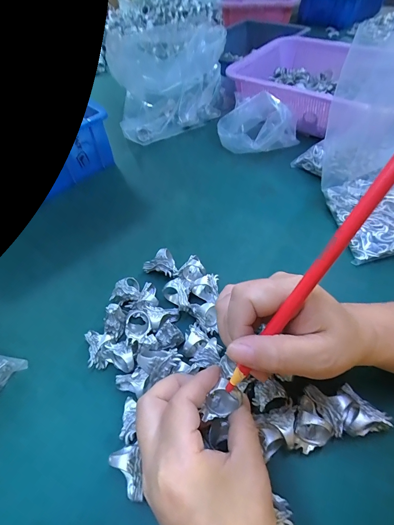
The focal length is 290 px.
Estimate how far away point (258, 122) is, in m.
0.429
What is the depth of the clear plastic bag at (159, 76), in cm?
53.0
